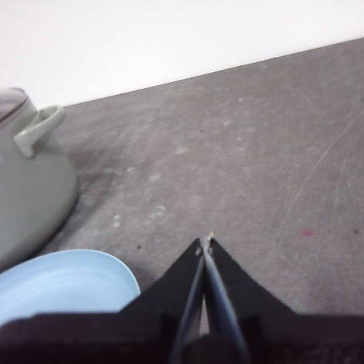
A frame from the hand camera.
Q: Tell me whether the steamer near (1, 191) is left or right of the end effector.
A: left
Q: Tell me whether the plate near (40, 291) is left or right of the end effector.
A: left
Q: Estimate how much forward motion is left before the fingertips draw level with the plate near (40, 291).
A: 13.9 centimetres
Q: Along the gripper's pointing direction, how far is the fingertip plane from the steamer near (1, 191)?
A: 17.6 centimetres
